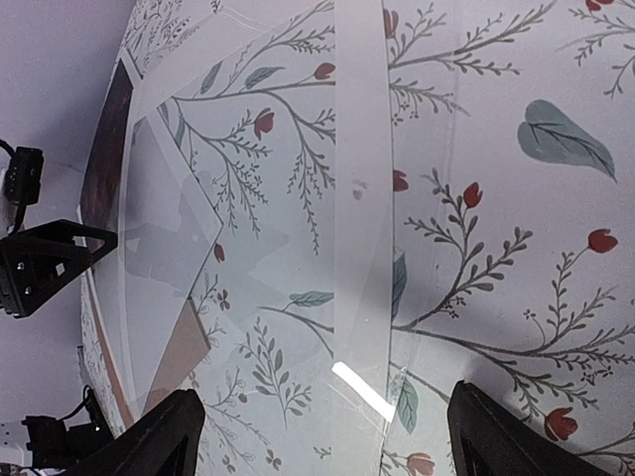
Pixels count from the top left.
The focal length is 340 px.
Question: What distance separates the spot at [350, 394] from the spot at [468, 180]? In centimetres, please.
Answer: 9 cm.

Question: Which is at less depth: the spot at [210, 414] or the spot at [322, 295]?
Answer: The spot at [322, 295].

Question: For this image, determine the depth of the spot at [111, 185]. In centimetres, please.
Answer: 34 cm.

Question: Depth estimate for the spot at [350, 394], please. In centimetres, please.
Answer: 12 cm.

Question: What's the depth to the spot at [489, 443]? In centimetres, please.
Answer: 7 cm.

